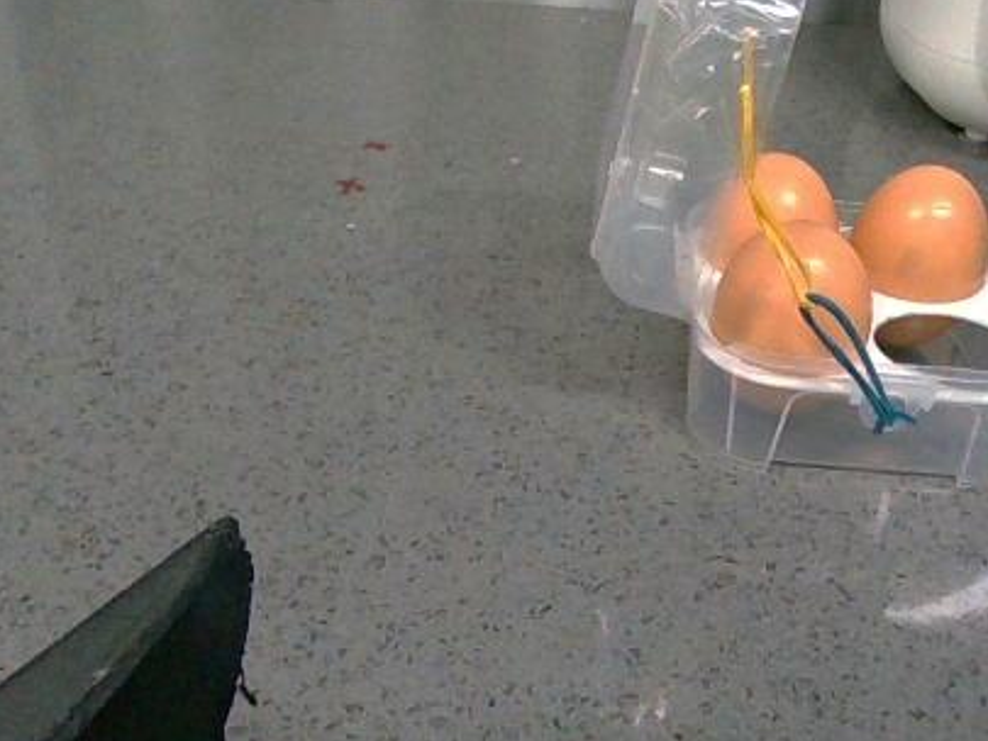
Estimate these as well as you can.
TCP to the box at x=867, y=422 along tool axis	13.1cm
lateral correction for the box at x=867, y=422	right
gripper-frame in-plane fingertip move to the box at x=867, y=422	7.1cm to the right, 7.3cm down
